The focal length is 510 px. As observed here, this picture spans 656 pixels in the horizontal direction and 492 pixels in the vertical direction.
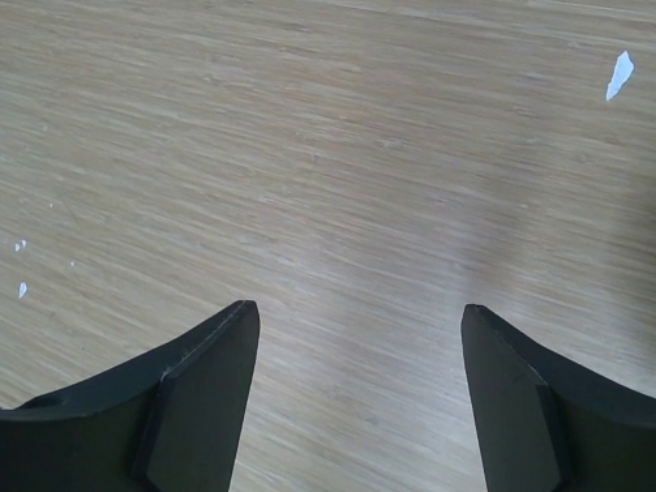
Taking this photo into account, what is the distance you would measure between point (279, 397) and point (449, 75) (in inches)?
10.42

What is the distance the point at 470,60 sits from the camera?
1.085ft

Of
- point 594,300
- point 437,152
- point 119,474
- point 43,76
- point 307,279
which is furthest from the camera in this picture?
point 43,76

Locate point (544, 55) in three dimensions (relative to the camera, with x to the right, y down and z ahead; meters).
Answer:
(0.136, -0.120, 0.312)

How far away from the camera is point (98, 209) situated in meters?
0.467

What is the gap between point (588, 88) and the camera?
0.301 metres

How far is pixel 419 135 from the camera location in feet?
1.134

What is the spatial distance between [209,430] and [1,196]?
511 millimetres

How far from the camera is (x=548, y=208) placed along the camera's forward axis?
1.021 ft

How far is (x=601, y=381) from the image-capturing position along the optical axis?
8.4 cm

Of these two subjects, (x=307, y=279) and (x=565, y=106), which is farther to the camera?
(x=307, y=279)

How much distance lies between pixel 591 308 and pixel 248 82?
0.294 m

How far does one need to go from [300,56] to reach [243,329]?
0.971 ft

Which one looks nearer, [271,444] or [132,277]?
[271,444]

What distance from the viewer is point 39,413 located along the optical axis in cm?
6.7

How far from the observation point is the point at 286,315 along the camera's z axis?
1.280ft

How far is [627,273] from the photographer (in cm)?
29.3

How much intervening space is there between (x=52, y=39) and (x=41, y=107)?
0.063 metres

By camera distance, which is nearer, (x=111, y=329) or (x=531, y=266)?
(x=531, y=266)

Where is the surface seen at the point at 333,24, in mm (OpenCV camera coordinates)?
(4, -160, 371)

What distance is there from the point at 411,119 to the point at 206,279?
0.205 metres

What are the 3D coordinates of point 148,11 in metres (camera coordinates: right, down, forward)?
(-0.150, -0.197, 0.441)

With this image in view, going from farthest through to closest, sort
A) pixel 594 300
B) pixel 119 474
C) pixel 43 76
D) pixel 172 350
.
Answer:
1. pixel 43 76
2. pixel 594 300
3. pixel 172 350
4. pixel 119 474
